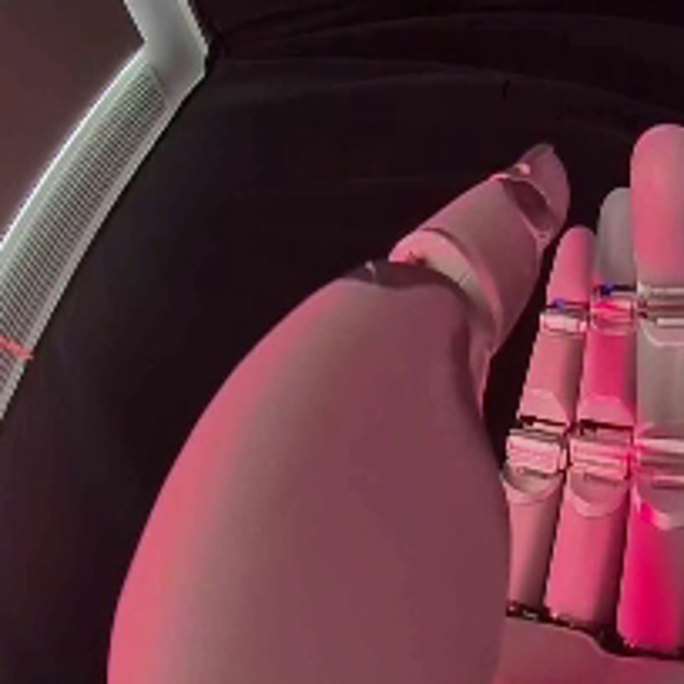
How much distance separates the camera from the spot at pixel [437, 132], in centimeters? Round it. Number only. 78
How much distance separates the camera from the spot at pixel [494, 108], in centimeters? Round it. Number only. 74
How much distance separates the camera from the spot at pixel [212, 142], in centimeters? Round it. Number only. 113
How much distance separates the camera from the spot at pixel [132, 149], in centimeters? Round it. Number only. 130
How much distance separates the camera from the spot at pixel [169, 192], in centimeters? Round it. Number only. 114
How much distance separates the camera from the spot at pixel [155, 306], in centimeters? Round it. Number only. 98
